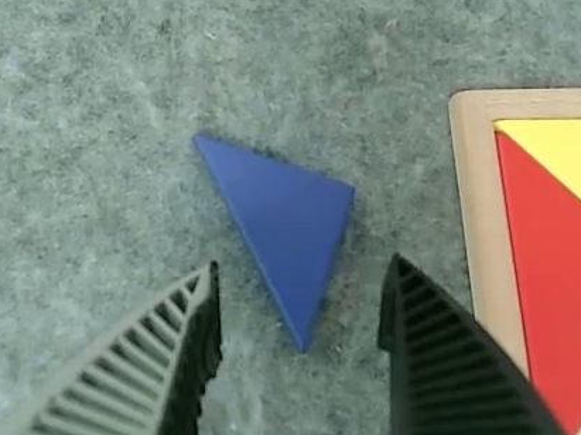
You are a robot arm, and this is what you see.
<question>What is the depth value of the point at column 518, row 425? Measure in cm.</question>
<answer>8.6</answer>
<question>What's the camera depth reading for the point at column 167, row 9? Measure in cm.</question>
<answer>19.3</answer>
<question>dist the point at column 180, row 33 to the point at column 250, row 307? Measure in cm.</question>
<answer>8.5</answer>
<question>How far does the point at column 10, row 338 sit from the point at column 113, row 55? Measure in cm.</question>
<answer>8.4</answer>
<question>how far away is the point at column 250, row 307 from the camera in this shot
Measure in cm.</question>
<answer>17.9</answer>
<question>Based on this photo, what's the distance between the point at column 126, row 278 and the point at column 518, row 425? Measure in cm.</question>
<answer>11.7</answer>
